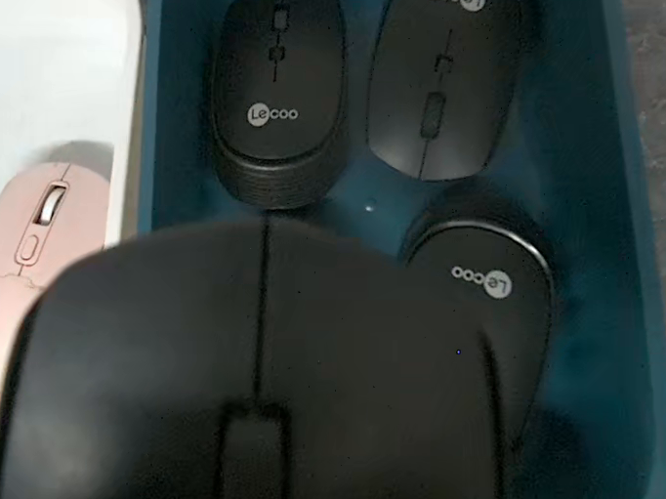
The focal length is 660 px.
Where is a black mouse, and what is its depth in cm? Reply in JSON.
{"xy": [453, 34], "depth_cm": 26.0}
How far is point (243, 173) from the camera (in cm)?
27.0
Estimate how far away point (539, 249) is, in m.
0.240
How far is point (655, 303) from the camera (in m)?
0.195
